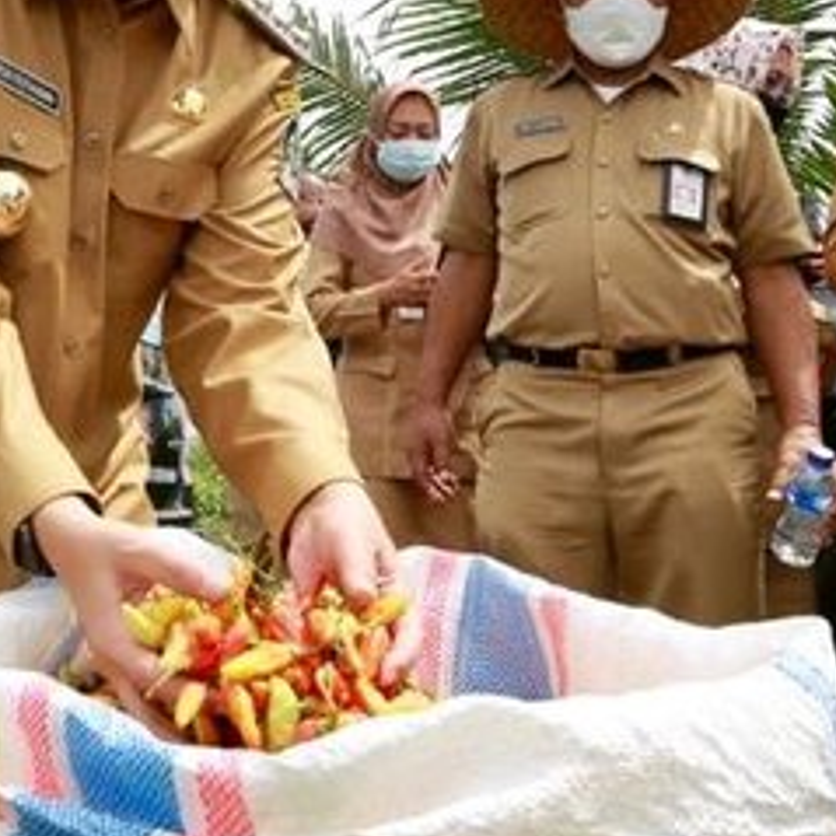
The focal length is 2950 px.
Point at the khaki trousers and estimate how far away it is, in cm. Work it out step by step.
Position in the image: (627, 484)
Opposite edges: (480, 424), (760, 536)
Span in pixels = √((760 − 480)² + (536 − 424)²) = 302 px
True span ≈ 41.8 cm
Distance = focal length × true span / span in pixels = 2950 × 41.8 / 302 = 408.3 cm
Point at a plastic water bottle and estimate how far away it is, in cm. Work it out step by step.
Position in the image: (802, 508)
Opposite edges: (788, 564), (823, 445)
Span in pixels = √((823 − 788)² + (564 − 445)²) = 124 px
True span ≈ 16.6 cm
Distance = focal length × true span / span in pixels = 2950 × 16.6 / 124 = 394.9 cm
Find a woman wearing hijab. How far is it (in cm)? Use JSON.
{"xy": [40, 246], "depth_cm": 282.1}
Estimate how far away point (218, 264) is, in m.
2.91
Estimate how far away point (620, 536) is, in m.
4.14
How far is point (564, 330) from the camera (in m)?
4.14
